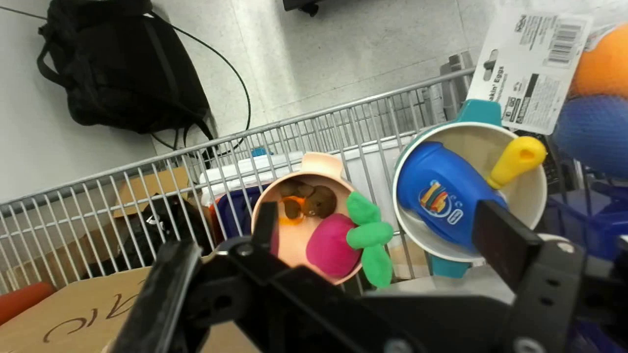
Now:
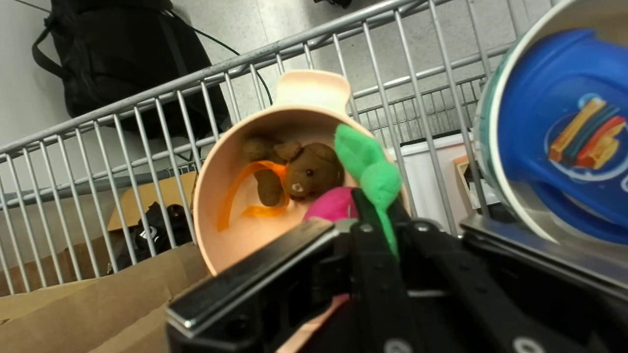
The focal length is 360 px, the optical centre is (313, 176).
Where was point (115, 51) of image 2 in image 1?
[113, 63]
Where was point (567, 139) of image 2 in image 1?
[427, 198]
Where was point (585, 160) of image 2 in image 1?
[434, 207]
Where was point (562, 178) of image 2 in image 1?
[426, 213]
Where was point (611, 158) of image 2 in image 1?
[443, 208]
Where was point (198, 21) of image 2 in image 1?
[176, 19]
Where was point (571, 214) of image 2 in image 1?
[433, 228]
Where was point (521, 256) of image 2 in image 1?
on the gripper
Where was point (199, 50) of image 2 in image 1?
[180, 48]
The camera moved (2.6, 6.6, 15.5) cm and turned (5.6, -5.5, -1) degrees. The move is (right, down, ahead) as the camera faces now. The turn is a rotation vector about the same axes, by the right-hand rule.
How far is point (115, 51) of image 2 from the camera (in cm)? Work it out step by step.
Match in image 1: (113, 63)
Lens distortion: small
Corrected for the turn = (113, 63) rotated by (-5.6, 5.5, 1) degrees = (162, 102)
Parallax in y = 102 - 51 = 51 px
Pixels from centre = 102 - 176 = -74 px
Depth = (focal length * move down - pixels from centre * move ahead) / parallax = (360 * 6.6 - (-74) * 15.5) / 51 = (2376 - (-1147)) / 51 = 3523 / 51 = 69.1 cm
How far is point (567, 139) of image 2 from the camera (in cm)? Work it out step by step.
Match in image 1: (427, 198)
Lens distortion: small
Corrected for the turn = (427, 198) rotated by (-5.6, 5.5, 1) degrees = (467, 238)
Parallax in x = 467 - 567 = -100 px
Pixels from centre = 467 - 313 = 154 px
Depth = (focal length * move right - pixels from centre * move ahead) / parallax = (360 * 2.6 - 154 * 15.5) / (-100) = (936 - 2387) / (-100) = -1451 / (-100) = 14.5 cm
